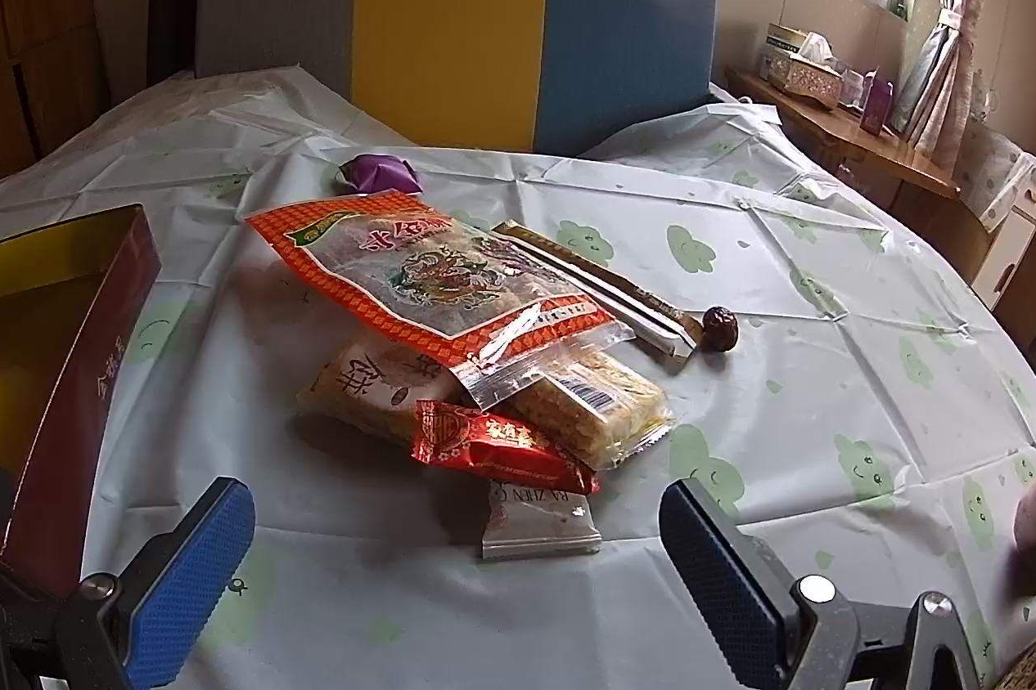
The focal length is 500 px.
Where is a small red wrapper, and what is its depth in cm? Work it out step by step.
Pixel: (492, 446)
Endpoints: (499, 480), (514, 419)
Size in pixels = √((514 - 499)² + (480 - 419)²) = 63 px
Actual size ≈ 2.7 cm
Depth = focal length · actual size / size in pixels = 500 · 2.7 / 63 = 21.4 cm
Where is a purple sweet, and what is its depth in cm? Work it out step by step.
Pixel: (369, 173)
Endpoints: (340, 174), (414, 172)
Size in pixels = √((414 - 340)² + (174 - 172)²) = 74 px
Actual size ≈ 6.3 cm
Depth = focal length · actual size / size in pixels = 500 · 6.3 / 74 = 42.6 cm
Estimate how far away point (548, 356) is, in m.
0.227
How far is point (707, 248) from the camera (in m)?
0.397
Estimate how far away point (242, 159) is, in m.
0.470
